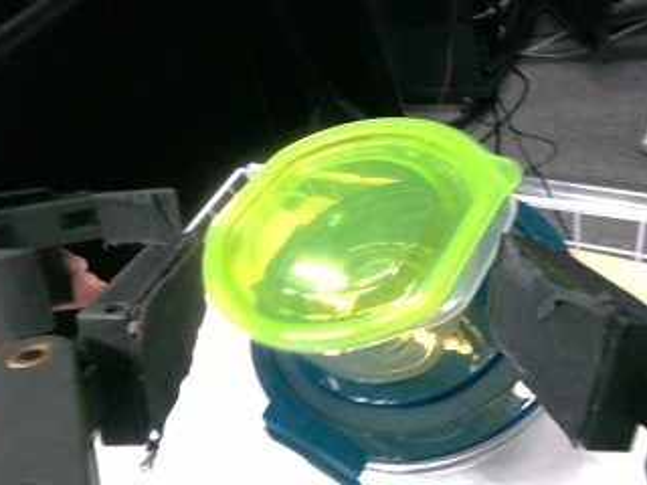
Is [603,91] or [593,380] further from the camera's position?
[603,91]

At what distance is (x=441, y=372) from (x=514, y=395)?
0.026 m

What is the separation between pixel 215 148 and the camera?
4.365 feet

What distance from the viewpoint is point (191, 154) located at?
1.262 m

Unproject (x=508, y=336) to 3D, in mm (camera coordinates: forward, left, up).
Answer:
(92, -38, -19)

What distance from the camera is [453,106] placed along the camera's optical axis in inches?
68.45

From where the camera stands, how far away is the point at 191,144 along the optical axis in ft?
4.122

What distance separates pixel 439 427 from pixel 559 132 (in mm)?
1561

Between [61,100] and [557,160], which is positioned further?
[557,160]

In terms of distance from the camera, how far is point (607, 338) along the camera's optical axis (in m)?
0.068

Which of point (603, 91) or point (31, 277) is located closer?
point (31, 277)

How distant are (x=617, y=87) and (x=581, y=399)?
1.798m

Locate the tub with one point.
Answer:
(350, 231)

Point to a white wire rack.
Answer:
[633, 215]

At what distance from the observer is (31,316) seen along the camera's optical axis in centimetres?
10.6

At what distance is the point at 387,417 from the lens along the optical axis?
0.166 m

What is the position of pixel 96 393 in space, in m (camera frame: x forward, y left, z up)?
(0.066, 0.035, -0.023)

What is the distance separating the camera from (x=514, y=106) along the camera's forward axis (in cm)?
163.7

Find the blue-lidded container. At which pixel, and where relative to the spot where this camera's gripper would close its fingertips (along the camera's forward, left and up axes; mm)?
(381, 411), offset (55, -18, -58)

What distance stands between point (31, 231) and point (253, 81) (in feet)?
4.375
